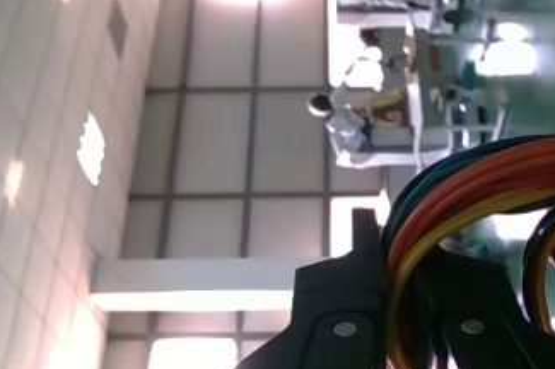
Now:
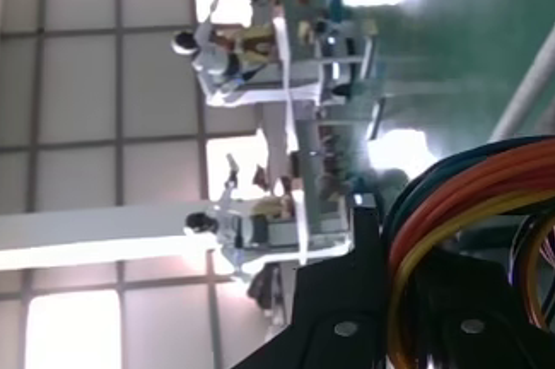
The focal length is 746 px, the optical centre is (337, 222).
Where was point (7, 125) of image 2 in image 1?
[147, 174]
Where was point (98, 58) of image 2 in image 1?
[233, 115]
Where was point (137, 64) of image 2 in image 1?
[269, 121]
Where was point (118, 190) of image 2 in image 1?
[243, 242]
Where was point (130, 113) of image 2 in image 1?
[260, 169]
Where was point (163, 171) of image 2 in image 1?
[287, 226]
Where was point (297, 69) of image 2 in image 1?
[428, 134]
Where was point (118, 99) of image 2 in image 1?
[250, 155]
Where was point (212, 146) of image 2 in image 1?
[336, 204]
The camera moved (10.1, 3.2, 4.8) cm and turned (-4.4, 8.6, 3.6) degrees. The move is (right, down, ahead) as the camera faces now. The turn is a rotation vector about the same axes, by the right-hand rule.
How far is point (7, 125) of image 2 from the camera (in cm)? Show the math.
Match in image 1: (147, 174)
Lens distortion: small
Without the rotation = (147, 174) rotated by (4.4, -8.6, -3.6) degrees = (15, 128)
Parallax in x = 15 - 7 = 8 px, too small to triangulate
Estimated depth ≈ 856.7 cm
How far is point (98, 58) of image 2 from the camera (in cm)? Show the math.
Match in image 1: (233, 115)
Lens distortion: small
Without the rotation = (233, 115) rotated by (4.4, -8.6, -3.6) degrees = (104, 62)
Parallax in x = 104 - 98 = 6 px, too small to triangulate
Estimated depth ≈ 897.3 cm
